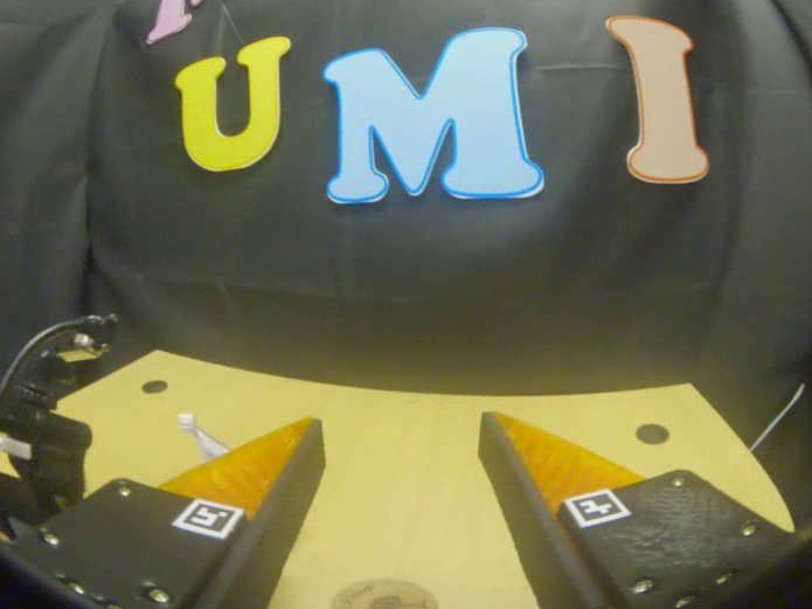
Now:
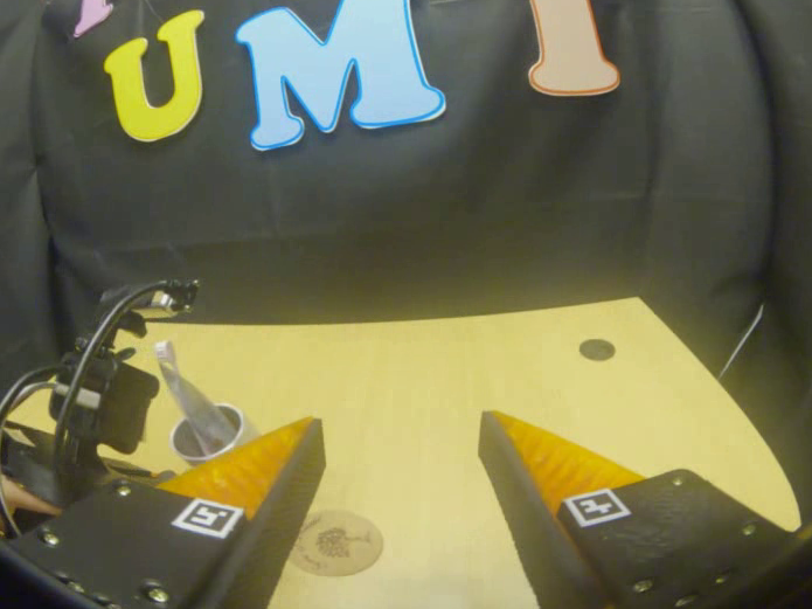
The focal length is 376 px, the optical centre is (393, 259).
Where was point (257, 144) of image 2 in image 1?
[334, 195]
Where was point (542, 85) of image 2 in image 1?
[639, 171]
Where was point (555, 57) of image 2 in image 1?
[653, 141]
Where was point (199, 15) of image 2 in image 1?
[285, 43]
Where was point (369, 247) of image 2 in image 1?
[440, 318]
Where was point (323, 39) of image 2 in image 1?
[420, 92]
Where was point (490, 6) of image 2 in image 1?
[595, 78]
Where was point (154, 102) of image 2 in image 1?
[225, 130]
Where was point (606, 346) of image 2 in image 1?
[661, 431]
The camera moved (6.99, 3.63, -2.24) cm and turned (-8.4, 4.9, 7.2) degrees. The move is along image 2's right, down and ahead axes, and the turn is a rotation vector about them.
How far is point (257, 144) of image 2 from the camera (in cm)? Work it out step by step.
In image 1: (334, 195)
Lens distortion: too large to triangulate
Depth ~ 59.8 cm
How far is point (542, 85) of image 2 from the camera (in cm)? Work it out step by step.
In image 1: (639, 171)
Lens distortion: too large to triangulate
Depth ~ 45.8 cm
